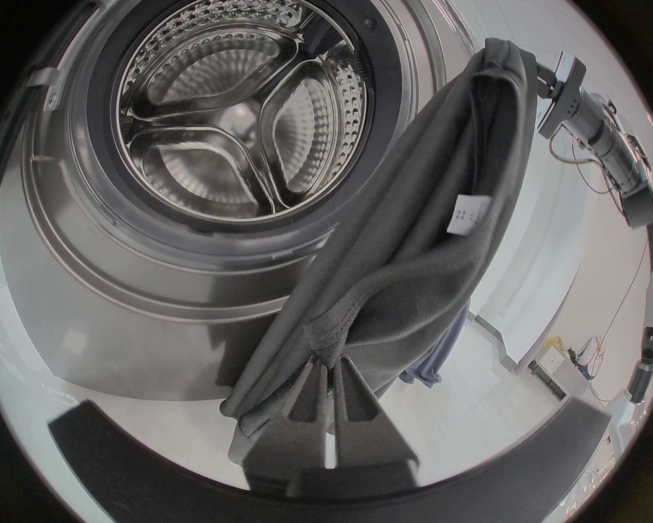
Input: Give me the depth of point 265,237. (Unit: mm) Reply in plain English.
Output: Point 265,237 has a depth from the camera of 161 millimetres.
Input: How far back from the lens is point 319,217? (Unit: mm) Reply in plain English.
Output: Looking through the camera, point 319,217 is about 187 millimetres away.
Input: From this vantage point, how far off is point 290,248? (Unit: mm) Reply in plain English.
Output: In camera coordinates, point 290,248 has a depth of 177 millimetres.
